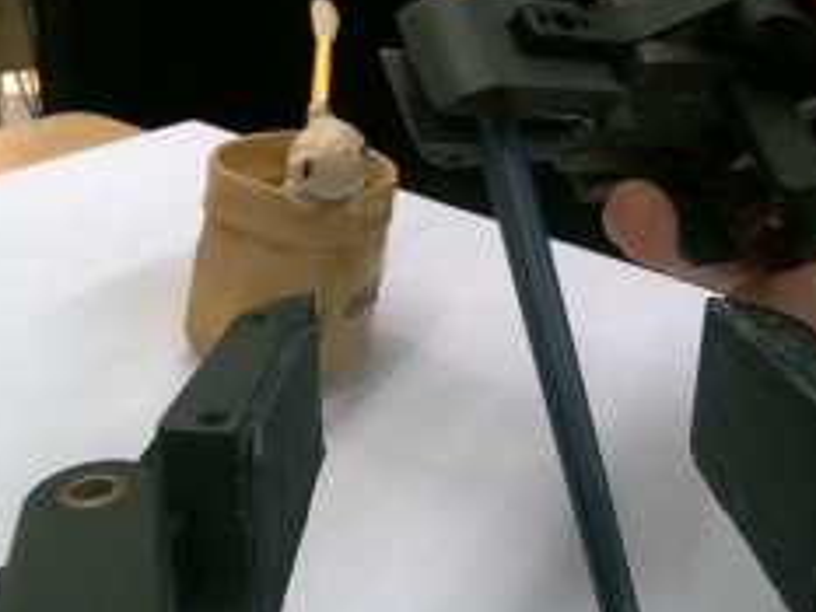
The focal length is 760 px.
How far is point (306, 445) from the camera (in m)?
0.10
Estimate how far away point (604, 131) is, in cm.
17.3
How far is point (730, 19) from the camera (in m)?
0.15
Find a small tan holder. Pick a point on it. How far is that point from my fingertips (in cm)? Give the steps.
Where the fingertips would meet: pixel (498, 392), depth ≈ 11.4 cm
Small tan holder: pixel (278, 250), depth ≈ 26.4 cm
Forward = object depth − fingertip depth = 26.4 − 11.4 = 15.0 cm
Right of the fingertips ≈ -6.4 cm
Down from the fingertips ≈ -4.0 cm
Total distance = √(forward² + right² + down²) = √(15.0² + (-6.4)² + (-4.0)²) = 16.8 cm
